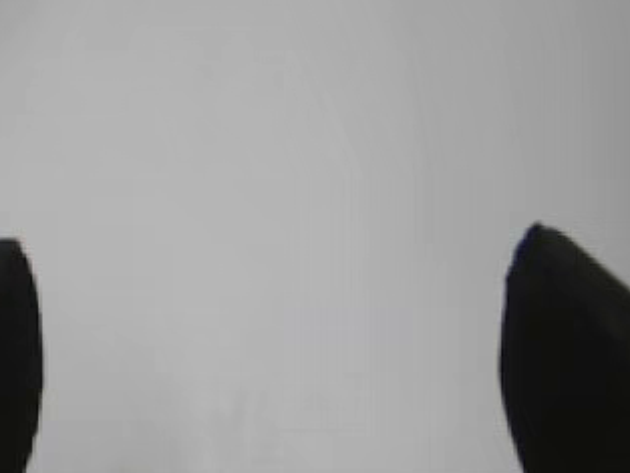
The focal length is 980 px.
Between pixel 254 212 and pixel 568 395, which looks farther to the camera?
pixel 254 212

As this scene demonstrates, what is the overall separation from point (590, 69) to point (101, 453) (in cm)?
21.7

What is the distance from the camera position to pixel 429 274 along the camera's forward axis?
0.351m

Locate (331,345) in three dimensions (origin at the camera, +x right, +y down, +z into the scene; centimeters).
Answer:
(0.5, 3.7, 34.9)

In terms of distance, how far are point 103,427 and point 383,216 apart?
12.0cm

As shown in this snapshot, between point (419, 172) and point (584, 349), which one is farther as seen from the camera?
point (419, 172)

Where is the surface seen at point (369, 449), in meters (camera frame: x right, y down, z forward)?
(0.018, 0.072, 0.350)

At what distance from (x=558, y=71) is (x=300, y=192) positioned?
10.2 centimetres

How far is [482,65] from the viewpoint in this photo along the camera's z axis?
0.351 metres

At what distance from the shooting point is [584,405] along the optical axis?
0.099m

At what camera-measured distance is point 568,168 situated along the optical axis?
35.3 centimetres

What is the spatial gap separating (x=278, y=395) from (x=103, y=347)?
6.2 centimetres

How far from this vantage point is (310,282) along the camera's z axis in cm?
34.9

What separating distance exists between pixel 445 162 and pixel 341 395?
0.089 meters

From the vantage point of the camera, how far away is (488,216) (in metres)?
0.352

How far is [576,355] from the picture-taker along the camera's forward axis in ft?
0.327

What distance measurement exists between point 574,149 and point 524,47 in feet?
0.133

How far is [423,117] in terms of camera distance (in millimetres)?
350

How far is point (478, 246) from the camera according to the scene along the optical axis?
35.2 cm

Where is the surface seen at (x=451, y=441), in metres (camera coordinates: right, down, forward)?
(0.047, 0.069, 0.352)
